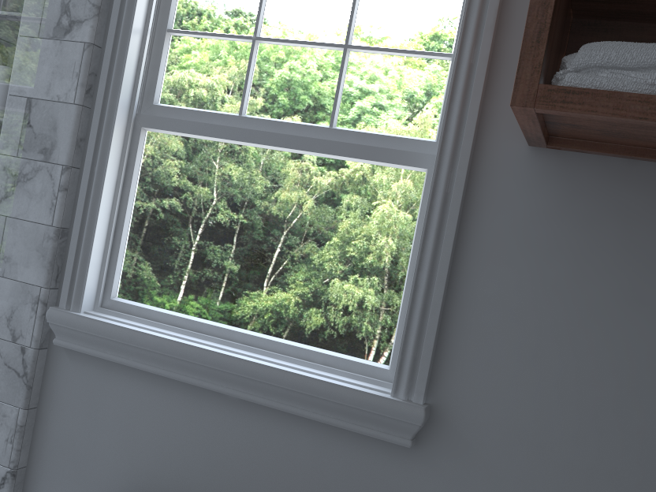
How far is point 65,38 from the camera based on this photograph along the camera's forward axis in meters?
5.15

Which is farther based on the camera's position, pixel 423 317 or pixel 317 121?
pixel 317 121

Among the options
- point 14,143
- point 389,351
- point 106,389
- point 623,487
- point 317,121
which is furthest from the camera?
point 317,121

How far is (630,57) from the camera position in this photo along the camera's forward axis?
1.08 metres

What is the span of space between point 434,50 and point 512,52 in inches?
539

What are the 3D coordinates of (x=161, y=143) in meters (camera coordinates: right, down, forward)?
(-3.34, -2.05, 14.08)

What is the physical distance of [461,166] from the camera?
1.48 m

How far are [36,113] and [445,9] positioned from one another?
11.5m

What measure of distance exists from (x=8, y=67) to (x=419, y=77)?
1072 centimetres

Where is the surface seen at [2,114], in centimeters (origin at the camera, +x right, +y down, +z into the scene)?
(-219, -88, 475)

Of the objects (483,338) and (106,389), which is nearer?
(483,338)

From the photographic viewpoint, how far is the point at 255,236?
1401 cm

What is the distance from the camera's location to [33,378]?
185cm

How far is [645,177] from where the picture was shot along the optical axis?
1374 millimetres

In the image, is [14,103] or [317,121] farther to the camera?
[317,121]

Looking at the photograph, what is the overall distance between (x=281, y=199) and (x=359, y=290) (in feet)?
7.90

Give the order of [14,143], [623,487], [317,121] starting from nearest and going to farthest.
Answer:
1. [623,487]
2. [14,143]
3. [317,121]

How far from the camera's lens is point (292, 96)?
47.7 ft

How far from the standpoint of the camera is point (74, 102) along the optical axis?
183cm

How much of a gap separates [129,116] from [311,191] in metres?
12.4

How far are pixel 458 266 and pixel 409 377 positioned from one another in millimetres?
261

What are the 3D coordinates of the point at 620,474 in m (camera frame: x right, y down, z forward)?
(0.57, 0.45, 1.36)

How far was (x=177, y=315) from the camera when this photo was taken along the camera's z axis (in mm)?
1785
